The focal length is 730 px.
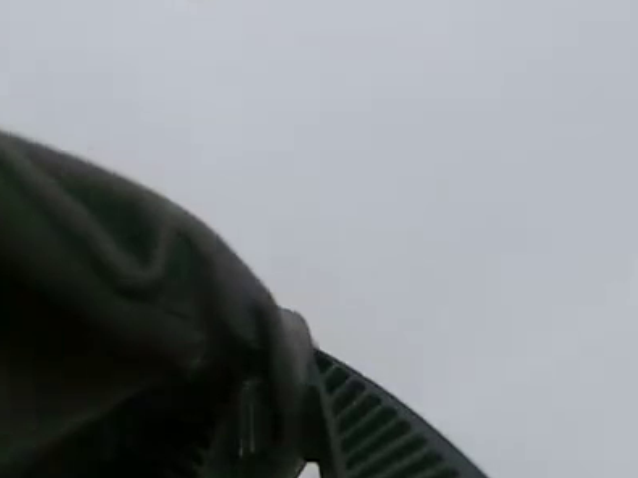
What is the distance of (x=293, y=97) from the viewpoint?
52.0 cm

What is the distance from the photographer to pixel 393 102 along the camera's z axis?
0.509 metres

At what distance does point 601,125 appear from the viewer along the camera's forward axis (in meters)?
0.488

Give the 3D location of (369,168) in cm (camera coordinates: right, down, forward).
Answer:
(3.6, -5.0, 51.6)

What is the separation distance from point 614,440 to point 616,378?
0.142ft

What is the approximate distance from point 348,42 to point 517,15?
0.117 metres

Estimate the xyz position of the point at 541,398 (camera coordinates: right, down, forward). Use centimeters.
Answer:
(15.7, 11.2, 51.0)

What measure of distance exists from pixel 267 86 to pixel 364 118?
7.4cm

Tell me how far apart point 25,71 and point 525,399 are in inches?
17.19

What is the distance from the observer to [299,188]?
52.5 cm

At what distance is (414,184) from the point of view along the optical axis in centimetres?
51.2

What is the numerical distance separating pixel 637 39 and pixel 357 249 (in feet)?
0.771

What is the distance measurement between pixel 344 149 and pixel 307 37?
0.083m

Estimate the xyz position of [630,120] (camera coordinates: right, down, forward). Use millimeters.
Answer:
(209, -80, 484)

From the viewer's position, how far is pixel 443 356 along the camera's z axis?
51.9 centimetres

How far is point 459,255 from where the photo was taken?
0.511m

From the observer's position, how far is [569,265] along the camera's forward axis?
1.637 feet

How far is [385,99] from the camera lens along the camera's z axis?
510 mm
